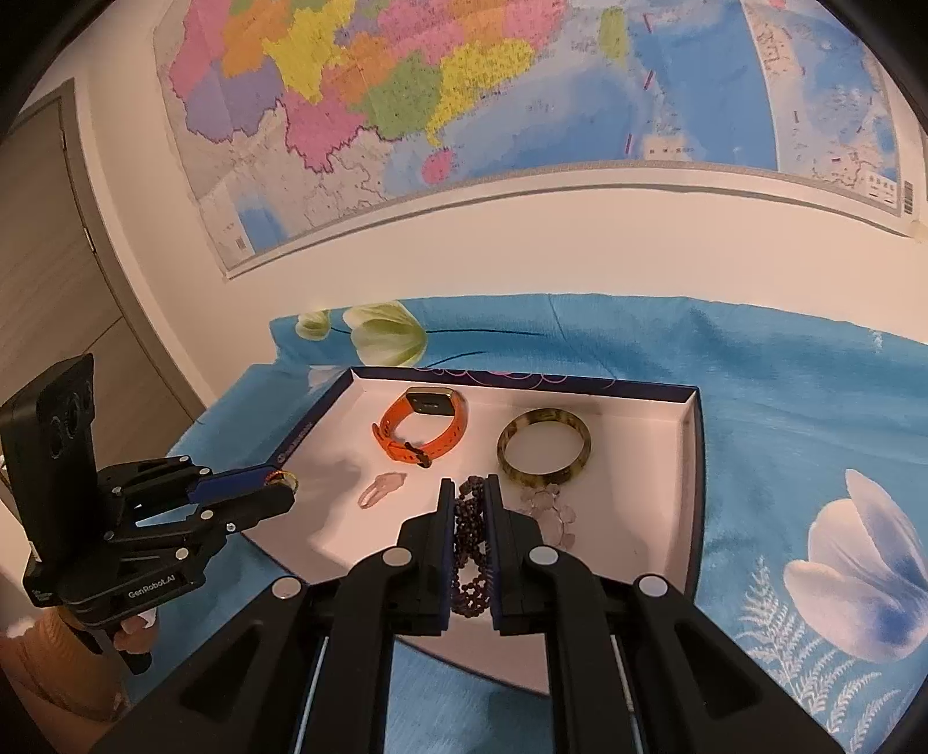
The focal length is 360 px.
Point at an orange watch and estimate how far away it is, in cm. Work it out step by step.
Location: (439, 401)
Opposite edges: (390, 458), (456, 392)
Size in the image = √((456 - 390)² + (458 - 392)²) = 93 px
True size ≈ 6.9 cm
Distance from the camera = focal length · true size / size in the image = 360 · 6.9 / 93 = 26.7 cm
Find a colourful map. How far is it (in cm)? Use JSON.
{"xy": [311, 113], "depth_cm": 25.3}
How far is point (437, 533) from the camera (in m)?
0.086
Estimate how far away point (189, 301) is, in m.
0.702
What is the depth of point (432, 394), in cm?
27.0
